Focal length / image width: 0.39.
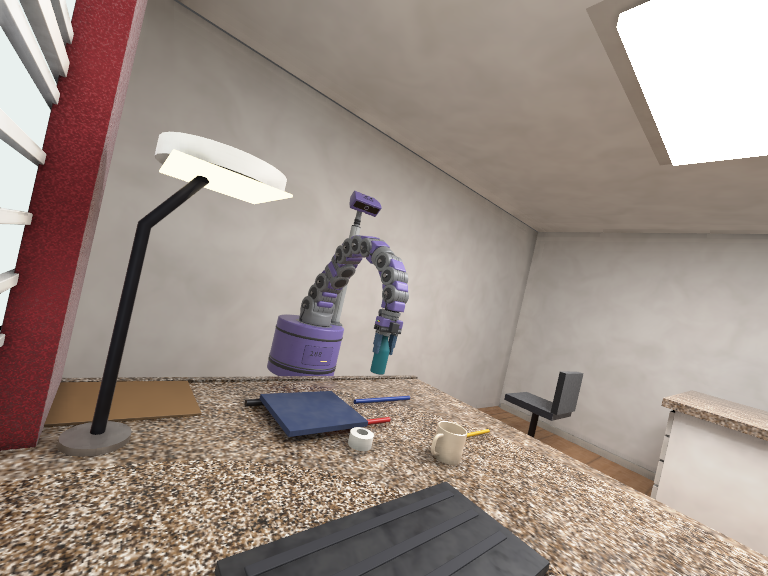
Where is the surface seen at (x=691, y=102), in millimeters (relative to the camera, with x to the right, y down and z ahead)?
(1578, -952, 1652)

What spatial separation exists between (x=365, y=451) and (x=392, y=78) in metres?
2.174

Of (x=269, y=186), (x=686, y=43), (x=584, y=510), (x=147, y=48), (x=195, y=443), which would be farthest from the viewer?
(x=147, y=48)

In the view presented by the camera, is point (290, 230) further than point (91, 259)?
Yes

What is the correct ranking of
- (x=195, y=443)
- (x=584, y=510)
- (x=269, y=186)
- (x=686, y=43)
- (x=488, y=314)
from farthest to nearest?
(x=488, y=314), (x=686, y=43), (x=584, y=510), (x=195, y=443), (x=269, y=186)

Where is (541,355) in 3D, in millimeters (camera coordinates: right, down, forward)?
(2207, 946, 4509)

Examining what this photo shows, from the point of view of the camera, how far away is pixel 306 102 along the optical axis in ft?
7.873

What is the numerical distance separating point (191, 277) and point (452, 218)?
2628mm

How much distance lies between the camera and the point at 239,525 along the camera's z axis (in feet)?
1.849

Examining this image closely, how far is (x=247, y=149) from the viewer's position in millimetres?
2193

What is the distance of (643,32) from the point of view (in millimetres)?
1341

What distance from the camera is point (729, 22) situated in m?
1.226

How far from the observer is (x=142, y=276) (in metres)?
1.932

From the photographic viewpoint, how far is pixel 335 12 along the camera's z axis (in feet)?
5.480

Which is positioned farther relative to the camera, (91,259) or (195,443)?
(91,259)

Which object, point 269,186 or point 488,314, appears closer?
point 269,186

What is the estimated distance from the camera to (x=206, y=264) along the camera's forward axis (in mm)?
2137

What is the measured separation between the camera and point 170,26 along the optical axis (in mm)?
1848

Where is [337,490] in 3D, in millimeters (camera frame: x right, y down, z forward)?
(-103, 450, 715)

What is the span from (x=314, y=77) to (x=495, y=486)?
8.476 ft

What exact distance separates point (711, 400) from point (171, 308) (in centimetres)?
433.6

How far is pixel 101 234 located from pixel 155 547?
191.5 cm

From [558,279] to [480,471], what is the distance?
4225mm
